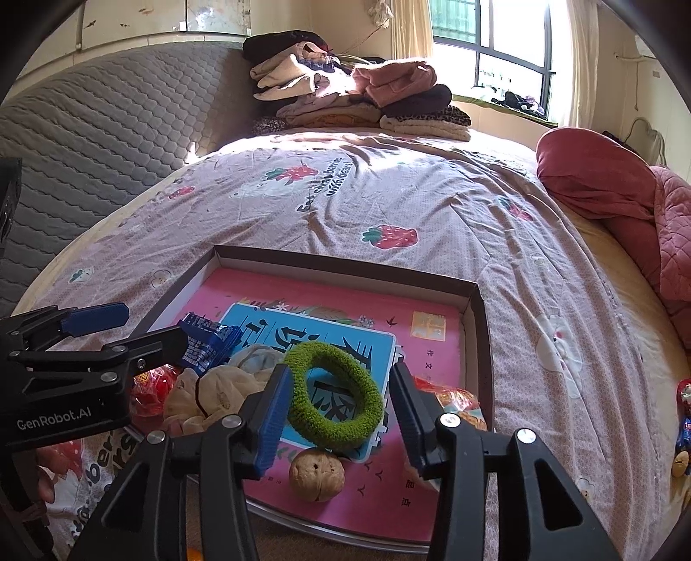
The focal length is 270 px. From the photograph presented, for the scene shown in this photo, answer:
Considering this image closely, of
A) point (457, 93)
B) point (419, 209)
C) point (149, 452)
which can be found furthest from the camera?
point (457, 93)

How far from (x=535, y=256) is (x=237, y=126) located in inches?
47.94

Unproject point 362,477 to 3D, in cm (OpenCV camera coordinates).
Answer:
(1.3, 11.2, 14.3)

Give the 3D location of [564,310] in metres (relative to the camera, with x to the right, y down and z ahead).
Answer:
(0.267, 0.010, 0.236)

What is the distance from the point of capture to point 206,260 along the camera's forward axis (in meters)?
0.29

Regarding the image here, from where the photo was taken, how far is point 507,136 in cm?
183.4

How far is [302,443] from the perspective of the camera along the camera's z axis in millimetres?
162

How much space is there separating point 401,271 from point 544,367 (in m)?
0.17

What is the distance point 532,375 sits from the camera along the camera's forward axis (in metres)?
0.19

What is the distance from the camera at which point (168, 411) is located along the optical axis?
0.452ft

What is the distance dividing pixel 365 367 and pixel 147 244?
413 millimetres

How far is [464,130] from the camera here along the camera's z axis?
0.85 meters

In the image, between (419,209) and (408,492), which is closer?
(408,492)

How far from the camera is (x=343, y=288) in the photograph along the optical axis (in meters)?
0.27

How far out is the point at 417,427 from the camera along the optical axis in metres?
0.07

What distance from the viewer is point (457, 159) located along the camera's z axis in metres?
0.57

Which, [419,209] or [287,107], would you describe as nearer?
[419,209]

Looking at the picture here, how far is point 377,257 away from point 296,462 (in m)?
0.25

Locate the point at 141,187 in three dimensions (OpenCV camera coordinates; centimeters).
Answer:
(-63.7, -36.2, 60.2)

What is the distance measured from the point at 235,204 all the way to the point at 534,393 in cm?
50.0

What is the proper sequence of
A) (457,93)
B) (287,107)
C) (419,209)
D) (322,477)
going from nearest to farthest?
(322,477) → (419,209) → (287,107) → (457,93)

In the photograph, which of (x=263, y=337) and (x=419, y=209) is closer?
(x=263, y=337)

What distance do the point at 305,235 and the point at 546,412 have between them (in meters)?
0.34
